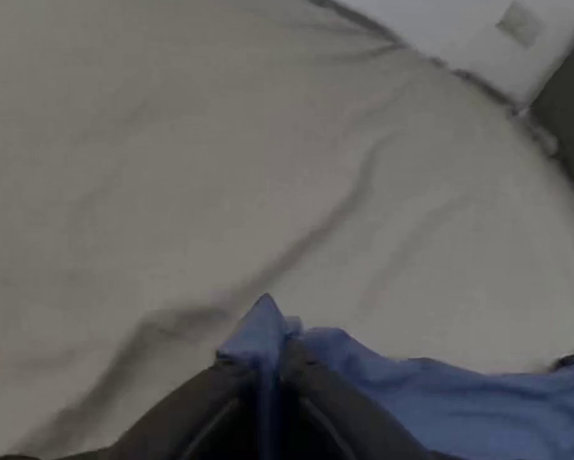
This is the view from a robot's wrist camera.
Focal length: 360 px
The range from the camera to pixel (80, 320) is 190 millimeters.
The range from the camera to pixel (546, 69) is 982 millimeters.
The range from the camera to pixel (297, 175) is 351 millimeters.
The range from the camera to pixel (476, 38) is 911 millimeters.
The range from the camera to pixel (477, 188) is 523 millimeters.
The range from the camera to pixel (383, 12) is 857 millimeters.
